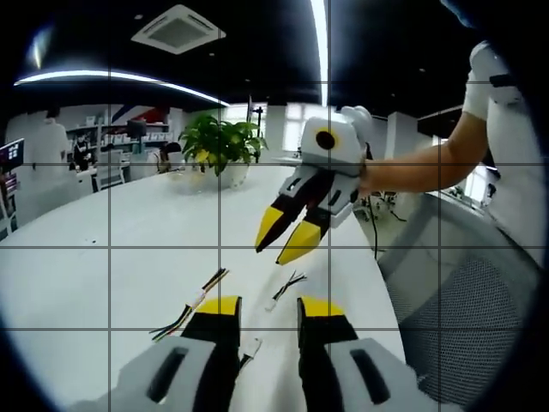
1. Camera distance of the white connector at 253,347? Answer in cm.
14.9
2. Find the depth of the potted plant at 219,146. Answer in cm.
64.7
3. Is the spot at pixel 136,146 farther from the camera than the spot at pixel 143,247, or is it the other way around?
spot at pixel 136,146
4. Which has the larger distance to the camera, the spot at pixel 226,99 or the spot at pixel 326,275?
spot at pixel 226,99
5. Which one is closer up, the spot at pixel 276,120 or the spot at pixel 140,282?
spot at pixel 140,282
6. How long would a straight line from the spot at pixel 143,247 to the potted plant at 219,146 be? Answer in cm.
48.8
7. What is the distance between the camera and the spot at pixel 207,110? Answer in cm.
512.6
